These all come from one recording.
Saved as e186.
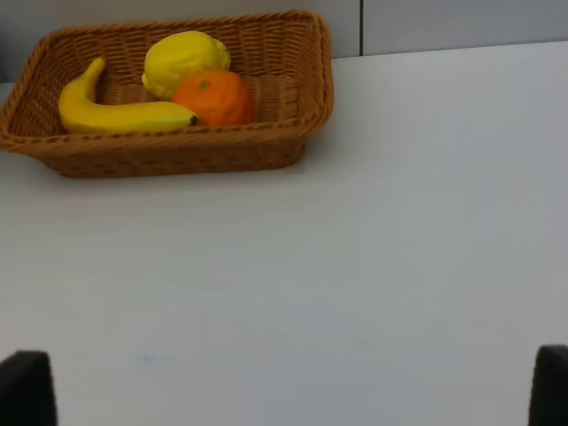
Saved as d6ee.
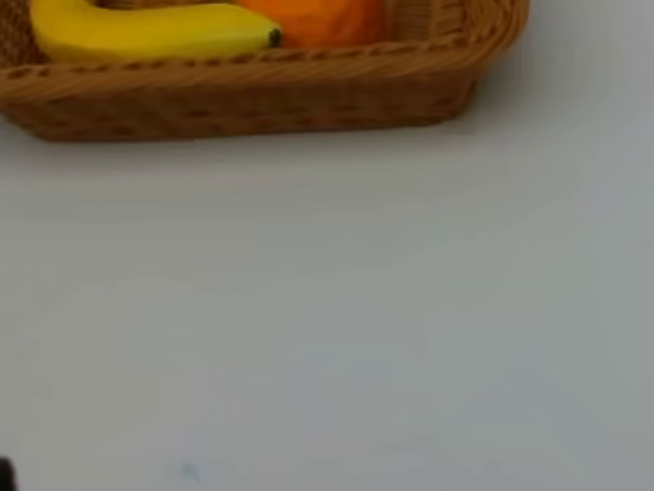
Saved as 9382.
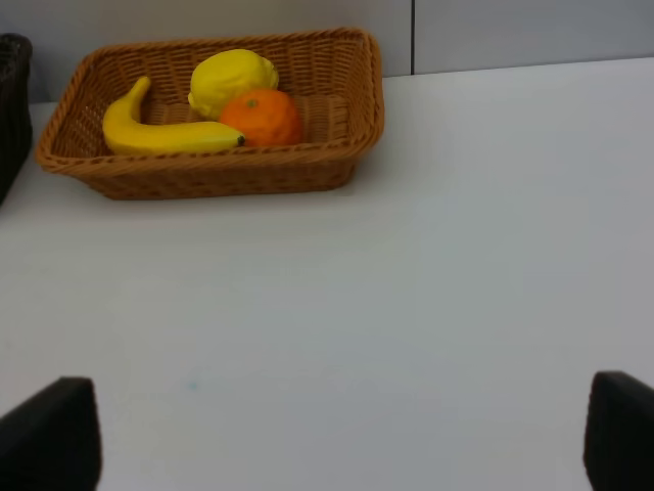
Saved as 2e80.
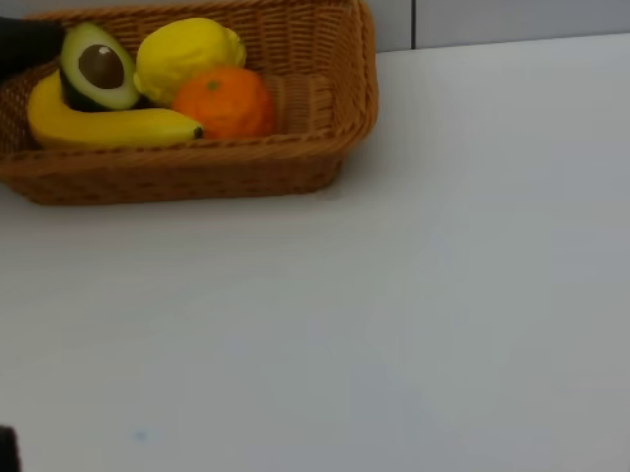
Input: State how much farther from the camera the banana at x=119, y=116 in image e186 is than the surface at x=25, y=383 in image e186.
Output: I'd say 43.5cm.
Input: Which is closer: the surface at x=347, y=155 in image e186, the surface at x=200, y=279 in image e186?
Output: Going with the surface at x=200, y=279 in image e186.
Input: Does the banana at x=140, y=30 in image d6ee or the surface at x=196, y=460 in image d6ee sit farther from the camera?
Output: The banana at x=140, y=30 in image d6ee is the farther one.
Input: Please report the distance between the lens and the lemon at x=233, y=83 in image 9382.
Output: It's about 56.5cm away.
